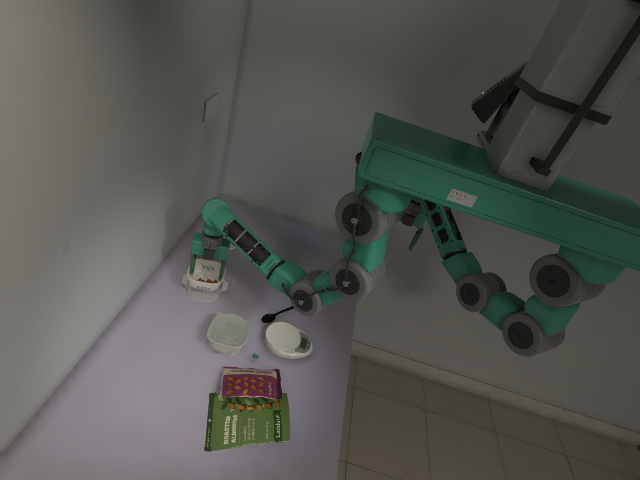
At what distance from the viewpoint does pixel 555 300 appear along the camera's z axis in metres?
0.880

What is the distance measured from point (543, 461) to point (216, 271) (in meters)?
1.986

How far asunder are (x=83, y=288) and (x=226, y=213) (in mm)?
401

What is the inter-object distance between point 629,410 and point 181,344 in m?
2.464

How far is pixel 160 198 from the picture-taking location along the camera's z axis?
1240 millimetres

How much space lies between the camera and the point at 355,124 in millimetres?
1625

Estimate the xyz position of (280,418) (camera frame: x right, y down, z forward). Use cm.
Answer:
(-10.3, 46.5, 105.3)

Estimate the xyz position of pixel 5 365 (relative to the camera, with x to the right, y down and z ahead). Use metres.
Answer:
(-0.595, 0.237, 0.764)

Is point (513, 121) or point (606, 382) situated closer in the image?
point (513, 121)

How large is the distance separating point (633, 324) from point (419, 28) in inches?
67.27

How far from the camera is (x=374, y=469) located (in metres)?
1.822

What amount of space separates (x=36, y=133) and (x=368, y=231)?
0.610m

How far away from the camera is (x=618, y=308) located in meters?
1.902

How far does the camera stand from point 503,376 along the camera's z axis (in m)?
2.254

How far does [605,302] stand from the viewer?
6.219 feet

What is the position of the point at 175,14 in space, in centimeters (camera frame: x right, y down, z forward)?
(-34.5, -53.8, 96.4)

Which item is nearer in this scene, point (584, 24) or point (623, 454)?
point (584, 24)

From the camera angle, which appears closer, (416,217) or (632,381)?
(416,217)

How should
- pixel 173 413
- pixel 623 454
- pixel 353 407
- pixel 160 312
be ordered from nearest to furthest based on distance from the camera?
pixel 173 413
pixel 160 312
pixel 353 407
pixel 623 454

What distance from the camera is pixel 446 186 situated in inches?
29.21

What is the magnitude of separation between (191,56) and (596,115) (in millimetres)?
985

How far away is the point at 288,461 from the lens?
998 mm

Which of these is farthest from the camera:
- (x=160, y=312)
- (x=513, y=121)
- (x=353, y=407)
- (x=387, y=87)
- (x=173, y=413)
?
(x=353, y=407)
